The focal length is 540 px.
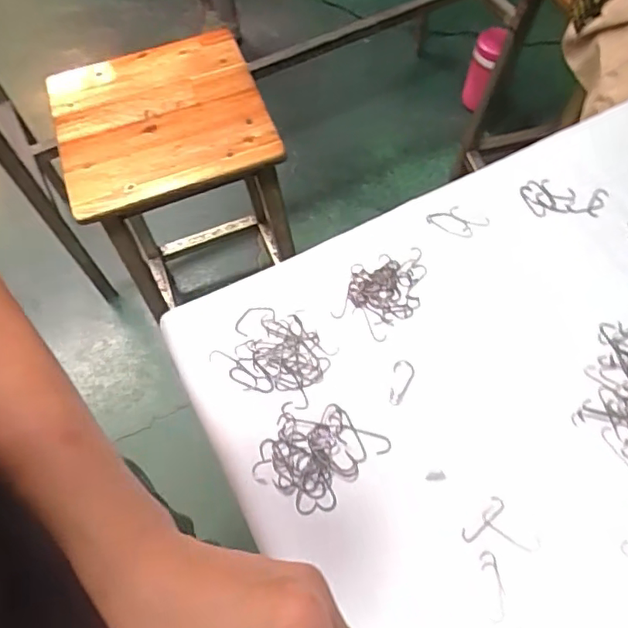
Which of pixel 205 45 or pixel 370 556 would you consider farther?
pixel 205 45

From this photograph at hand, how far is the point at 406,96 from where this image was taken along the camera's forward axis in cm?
168.9

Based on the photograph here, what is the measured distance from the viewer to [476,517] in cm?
38.8

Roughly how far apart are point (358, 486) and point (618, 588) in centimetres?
18.5

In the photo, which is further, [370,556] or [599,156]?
[599,156]

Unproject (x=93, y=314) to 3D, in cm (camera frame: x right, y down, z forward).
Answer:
(-55.8, 0.1, 137.7)

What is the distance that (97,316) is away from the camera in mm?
1351

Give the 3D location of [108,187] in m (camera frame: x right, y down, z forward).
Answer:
(-0.281, -0.173, 0.746)

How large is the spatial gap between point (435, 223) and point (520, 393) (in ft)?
0.562

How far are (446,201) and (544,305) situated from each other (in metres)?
0.131

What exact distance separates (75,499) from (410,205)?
38.9 centimetres

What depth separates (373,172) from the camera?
1491mm

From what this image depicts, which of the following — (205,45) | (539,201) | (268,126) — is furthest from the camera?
(205,45)

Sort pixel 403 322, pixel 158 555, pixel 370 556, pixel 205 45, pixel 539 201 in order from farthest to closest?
pixel 205 45 > pixel 539 201 > pixel 403 322 > pixel 370 556 > pixel 158 555

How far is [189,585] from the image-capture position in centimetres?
20.6

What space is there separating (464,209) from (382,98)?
4.193 ft

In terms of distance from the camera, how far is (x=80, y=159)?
0.765 m

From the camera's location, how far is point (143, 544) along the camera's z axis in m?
0.217

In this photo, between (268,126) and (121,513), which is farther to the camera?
(268,126)

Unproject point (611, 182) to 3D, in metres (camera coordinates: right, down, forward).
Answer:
(0.282, -0.125, 0.516)

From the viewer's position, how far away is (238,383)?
0.437m

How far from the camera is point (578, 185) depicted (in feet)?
1.691

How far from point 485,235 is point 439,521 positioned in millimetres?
257
